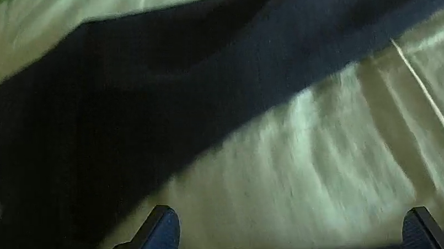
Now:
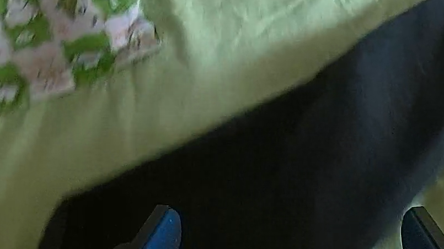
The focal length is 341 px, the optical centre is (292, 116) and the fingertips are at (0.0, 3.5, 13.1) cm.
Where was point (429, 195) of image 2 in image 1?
[363, 67]
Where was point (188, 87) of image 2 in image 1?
out of view
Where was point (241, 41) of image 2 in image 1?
out of view
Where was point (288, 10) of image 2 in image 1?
out of view
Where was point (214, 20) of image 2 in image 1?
out of view
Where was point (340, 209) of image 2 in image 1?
[284, 55]
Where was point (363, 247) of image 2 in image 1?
[299, 84]
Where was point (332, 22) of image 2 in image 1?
out of view
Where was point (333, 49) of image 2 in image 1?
out of view
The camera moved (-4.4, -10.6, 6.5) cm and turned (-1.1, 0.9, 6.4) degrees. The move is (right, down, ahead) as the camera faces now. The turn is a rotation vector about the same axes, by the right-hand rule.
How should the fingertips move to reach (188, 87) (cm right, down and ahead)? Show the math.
In image 1: out of view, so can't triangulate
Depth by eye ≈ 22.7 cm
Right of the camera ≈ -7.2 cm
Down from the camera ≈ -1.9 cm
From the fingertips = (right, down, depth) − fingertips = (-7.2, -1.9, 22.7) − (0.0, 3.5, 13.1) = (-7.2, -5.4, 9.6) cm
Between the fingers? no
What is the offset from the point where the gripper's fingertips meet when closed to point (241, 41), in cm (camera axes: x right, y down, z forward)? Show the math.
In image 1: out of view, so can't triangulate
Depth by eye ≈ 24.8 cm
Right of the camera ≈ -3.8 cm
Down from the camera ≈ -5.6 cm
From the fingertips = (right, down, depth) − fingertips = (-3.8, -5.6, 24.8) − (0.0, 3.5, 13.1) = (-3.8, -9.1, 11.7) cm
Between the fingers? no
